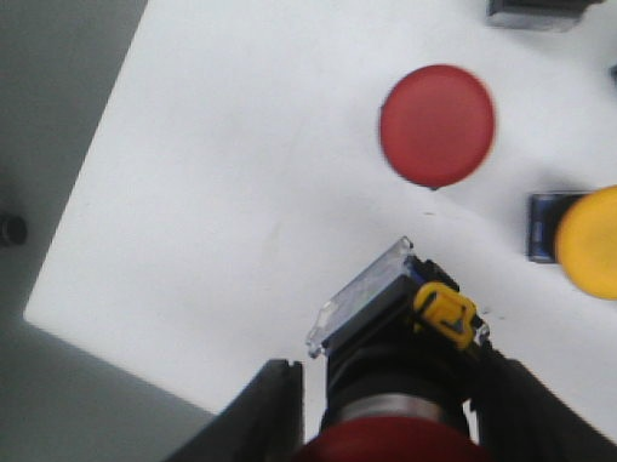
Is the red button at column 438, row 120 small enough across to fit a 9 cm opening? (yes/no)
yes
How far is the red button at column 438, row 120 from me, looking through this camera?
19.2 cm
